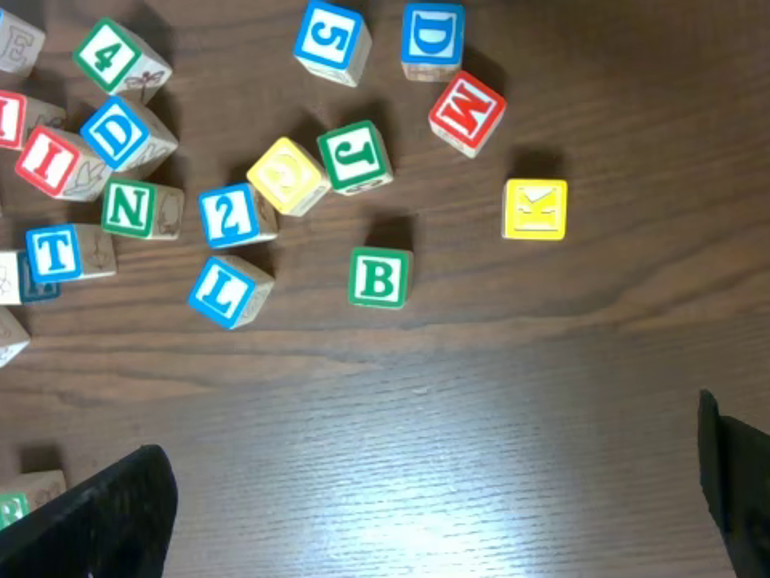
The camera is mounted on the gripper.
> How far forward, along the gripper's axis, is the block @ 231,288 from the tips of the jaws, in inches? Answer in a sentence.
The forward offset of the block @ 231,288 from the gripper's fingertips along the gripper's pointing direction is 7.2 in.
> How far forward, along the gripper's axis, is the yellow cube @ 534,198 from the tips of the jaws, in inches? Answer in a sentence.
The forward offset of the yellow cube @ 534,198 from the gripper's fingertips along the gripper's pointing direction is 7.4 in.
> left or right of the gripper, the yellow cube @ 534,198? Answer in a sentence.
For alignment with the yellow cube @ 534,198, the direction of travel is right.
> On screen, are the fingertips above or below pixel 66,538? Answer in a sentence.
The fingertips appear above pixel 66,538 in the image.
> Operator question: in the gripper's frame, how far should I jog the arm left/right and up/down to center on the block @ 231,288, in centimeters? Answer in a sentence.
It's 10.4 cm to the left and 4.7 cm down in the gripper's frame.
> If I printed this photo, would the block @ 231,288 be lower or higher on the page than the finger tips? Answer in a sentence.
In the photo, the block @ 231,288 appears higher than the finger tips.
